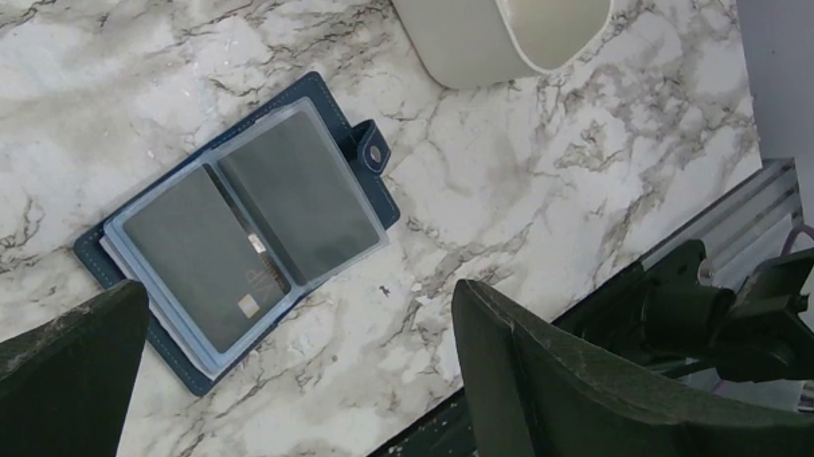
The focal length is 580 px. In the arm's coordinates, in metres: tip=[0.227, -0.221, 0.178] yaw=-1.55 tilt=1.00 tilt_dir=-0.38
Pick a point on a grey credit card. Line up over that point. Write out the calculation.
Grey credit card: at (188, 235)
Going straight down, the gripper lands at: (149, 264)
Error right in the picture ≈ 0.019 m
Error up in the picture ≈ 0.014 m
Picture right, in the arm's axes = (cos(yaw), sin(yaw)) = (cos(-1.55), sin(-1.55)) = (0.021, -1.000)
Picture up, in the arm's axes = (-sin(yaw), cos(yaw)) = (1.000, 0.021)
Move = error right * picture right + error up * picture up = 0.019 * (0.021, -1.000) + 0.014 * (1.000, 0.021) = (0.014, -0.019) m
Target = tip + move = (0.227, -0.221) + (0.014, -0.019) = (0.241, -0.240) m
Distance to move = sqrt(0.014^2 + (-0.019)^2) = 0.024 m
Lined up already (within 0.02 m)? 0.024 >= 0.02, so no
